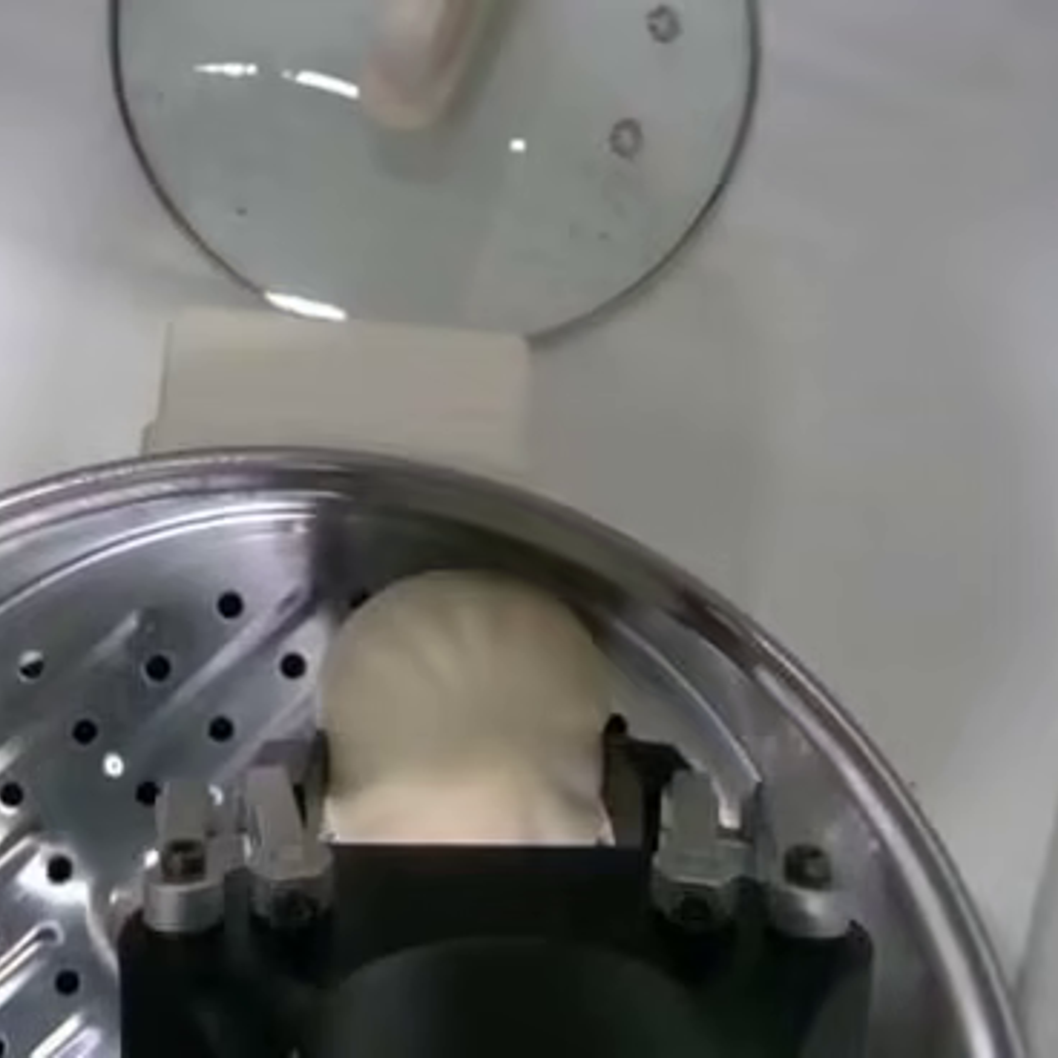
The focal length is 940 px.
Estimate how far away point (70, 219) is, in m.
0.406
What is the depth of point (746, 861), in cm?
15.8
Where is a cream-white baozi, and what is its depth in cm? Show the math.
Location: (464, 705)
Edges: (320, 707), (613, 707)
Size in pixels = 613 − 320 = 293 px
True size ≈ 7.4 cm
Distance from the camera = focal length × true size / size in pixels = 940 × 7.4 / 293 = 23.7 cm
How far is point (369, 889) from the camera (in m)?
0.153
